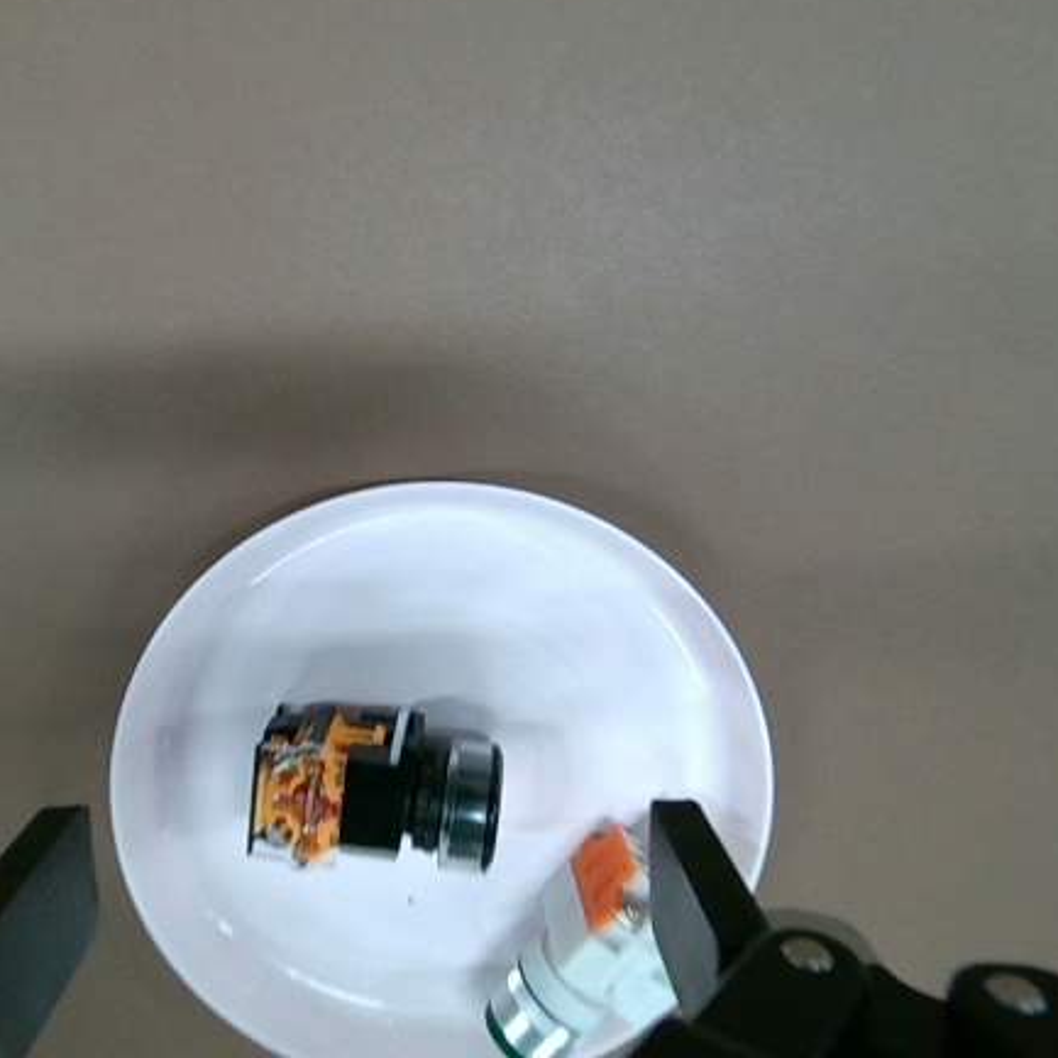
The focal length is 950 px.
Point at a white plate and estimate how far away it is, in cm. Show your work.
Position in the image: (489, 607)
Edges: (155, 939), (687, 587)
Span in the image = √((687 - 155)² + (939 - 587)²) = 638 px
Real span ≈ 18.3 cm
Distance from the camera = focal length · real span / span in the image = 950 · 18.3 / 638 = 27.2 cm
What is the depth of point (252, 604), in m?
0.268
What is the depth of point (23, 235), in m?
0.255
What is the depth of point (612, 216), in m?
0.254
